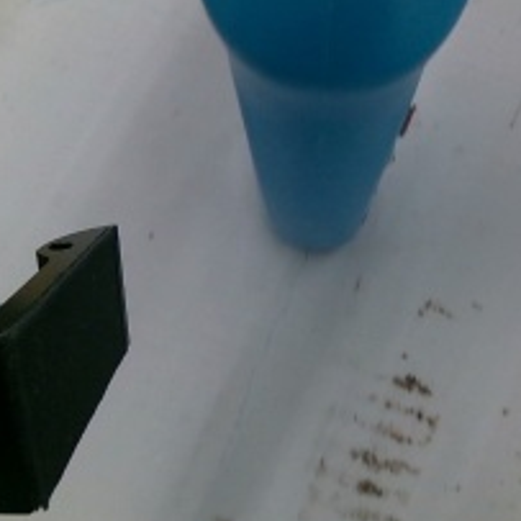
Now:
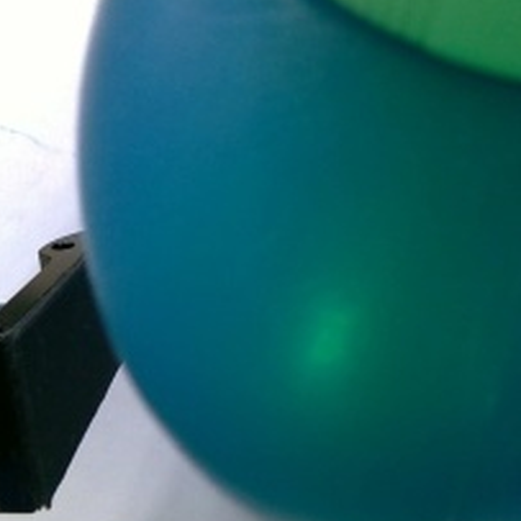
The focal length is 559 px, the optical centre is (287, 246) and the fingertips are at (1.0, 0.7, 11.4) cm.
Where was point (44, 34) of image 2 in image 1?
out of view
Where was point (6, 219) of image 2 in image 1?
[95, 57]
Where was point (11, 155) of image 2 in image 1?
[93, 6]
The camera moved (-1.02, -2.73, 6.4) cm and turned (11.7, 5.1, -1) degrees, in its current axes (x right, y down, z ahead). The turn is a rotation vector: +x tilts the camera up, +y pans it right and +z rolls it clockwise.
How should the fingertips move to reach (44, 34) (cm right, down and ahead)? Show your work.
In image 1: out of view, so can't triangulate
Depth ~ 23.8 cm
Right of the camera = (x - centre x) * depth / focal length = (44 - 287) * 23.8 / 559 = -10.3 cm
Down from the camera = (y - centre y) * depth / focal length = (34 - 246) * 23.8 / 559 = -9.0 cm
From the fingertips = (right, down, depth) - fingertips = (-10.3, -9.0, 23.8) - (1.0, 0.7, 11.4) = (-11.3, -9.7, 12.4) cm
Between the fingers? no
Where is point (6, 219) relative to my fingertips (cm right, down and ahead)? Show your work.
In image 1: (95, 57)
Lens distortion: small
Corrected for the turn = (95, 57) rotated by (-11.7, -5.1, 1) degrees = (50, 170)
Shift in y = 170 - 219 = -49 px
Pixels from centre = 170 - 246 = -76 px
Depth = (focal length * move down - pixels from centre * move ahead) / shift = (559 * (-2.73) - (-76) * 6.4) / (-49) = (-1526.07 - (-486.4)) / (-49) = -1039.67 / (-49) = 21.2 cm
Right of the camera = (x - centre x) * depth / focal length = (6 - 287) * 21.2 / 559 = -10.7 cm
Down from the camera = (y - centre y) * depth / focal length = (219 - 246) * 21.2 / 559 = -1.0 cm
From the fingertips = (right, down, depth) - fingertips = (-10.7, -1.0, 21.2) - (1.0, 0.7, 11.4) = (-11.7, -1.7, 9.8) cm
Between the fingers? no
